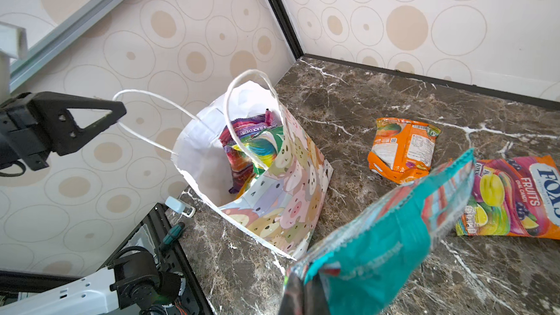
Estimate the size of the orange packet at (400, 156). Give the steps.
Physical size ≈ 14.1 cm
Endpoints: (395, 182), (409, 119)
Apparent size = √((409 − 395)² + (182 − 119)²) = 65 px
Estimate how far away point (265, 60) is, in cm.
81.0
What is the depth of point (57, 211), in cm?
56.2
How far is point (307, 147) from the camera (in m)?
0.377
